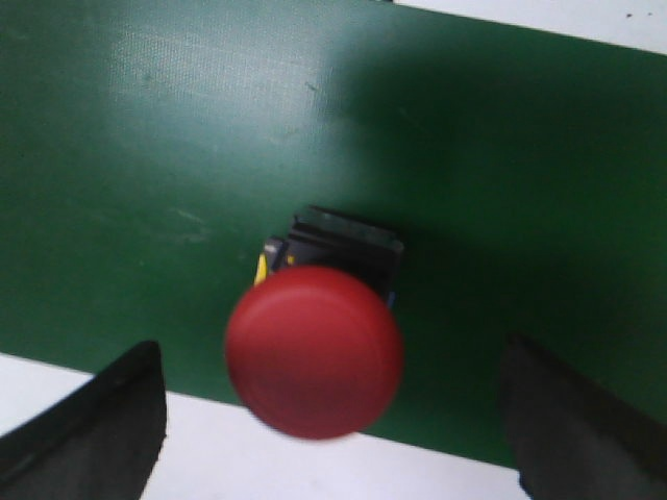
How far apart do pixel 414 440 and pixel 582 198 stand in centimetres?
10.5

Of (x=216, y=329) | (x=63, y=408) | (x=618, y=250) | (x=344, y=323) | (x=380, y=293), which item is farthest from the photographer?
(x=216, y=329)

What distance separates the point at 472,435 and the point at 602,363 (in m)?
0.053

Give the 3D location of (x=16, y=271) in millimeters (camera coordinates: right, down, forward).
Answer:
(-117, 13, 193)

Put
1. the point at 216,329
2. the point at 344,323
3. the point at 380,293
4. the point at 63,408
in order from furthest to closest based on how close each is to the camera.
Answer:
the point at 216,329 → the point at 380,293 → the point at 344,323 → the point at 63,408

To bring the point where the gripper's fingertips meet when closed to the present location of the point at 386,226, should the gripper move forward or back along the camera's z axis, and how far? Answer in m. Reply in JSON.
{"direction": "forward", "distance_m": 0.059}

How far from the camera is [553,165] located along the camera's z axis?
165 mm

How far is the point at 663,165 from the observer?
162mm

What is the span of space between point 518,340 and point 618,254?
0.081 metres

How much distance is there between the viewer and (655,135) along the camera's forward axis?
160 mm

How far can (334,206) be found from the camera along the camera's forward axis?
175 millimetres

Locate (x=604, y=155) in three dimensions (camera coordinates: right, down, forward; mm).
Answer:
(87, -26, 163)

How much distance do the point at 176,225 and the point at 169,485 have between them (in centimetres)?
18.6

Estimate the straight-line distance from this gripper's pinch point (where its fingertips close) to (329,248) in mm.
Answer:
43

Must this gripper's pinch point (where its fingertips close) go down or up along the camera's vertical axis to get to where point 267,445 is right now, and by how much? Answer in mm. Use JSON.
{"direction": "down", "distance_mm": 81}

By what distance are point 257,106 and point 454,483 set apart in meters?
0.223

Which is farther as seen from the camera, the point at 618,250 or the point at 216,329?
the point at 216,329

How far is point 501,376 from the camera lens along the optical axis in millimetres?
116

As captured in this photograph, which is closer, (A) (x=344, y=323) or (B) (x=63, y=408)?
(B) (x=63, y=408)

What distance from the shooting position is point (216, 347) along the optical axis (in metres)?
0.192

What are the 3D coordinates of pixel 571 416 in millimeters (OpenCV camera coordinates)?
(40, 30, 87)

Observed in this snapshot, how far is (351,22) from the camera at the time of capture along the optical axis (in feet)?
0.531

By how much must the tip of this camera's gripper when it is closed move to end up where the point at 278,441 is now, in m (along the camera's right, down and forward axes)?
(-0.031, 0.079, 0.164)

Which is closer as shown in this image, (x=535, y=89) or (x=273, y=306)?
(x=273, y=306)

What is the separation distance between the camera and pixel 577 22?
0.214 meters

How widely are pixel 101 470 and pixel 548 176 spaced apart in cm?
14.7

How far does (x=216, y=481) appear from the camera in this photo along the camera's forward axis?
0.290 metres
